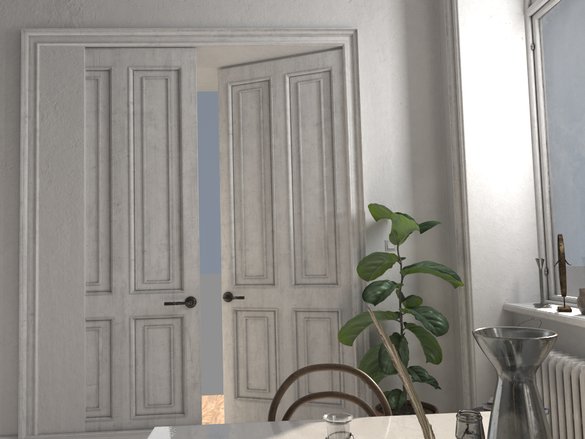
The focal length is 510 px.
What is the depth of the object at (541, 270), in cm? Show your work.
Opposite edges: (542, 258), (542, 308)
Actual span ≈ 30.9 cm
Span in pixels = 308 - 258 = 50 px
Depth = focal length * actual span / span in pixels = 510 * 30.9 / 50 = 315.2 cm
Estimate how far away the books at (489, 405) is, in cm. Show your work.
Opposite edges: (476, 408), (550, 413)
Actual span ≈ 34.0 cm
Span in pixels = sqrt((550 - 476)^2 + (413 - 408)^2) = 74 px
Depth = focal length * actual span / span in pixels = 510 * 34.0 / 74 = 234.3 cm
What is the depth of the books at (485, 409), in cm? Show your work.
Opposite edges: (475, 408), (550, 413)
Actual span ≈ 34.2 cm
Span in pixels = sqrt((550 - 475)^2 + (413 - 408)^2) = 75 px
Depth = focal length * actual span / span in pixels = 510 * 34.2 / 75 = 232.6 cm
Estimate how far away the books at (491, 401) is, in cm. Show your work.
Opposite edges: (482, 403), (541, 400)
Actual span ≈ 27.3 cm
Span in pixels = sqrt((541 - 482)^2 + (403 - 400)^2) = 59 px
Depth = focal length * actual span / span in pixels = 510 * 27.3 / 59 = 236.0 cm
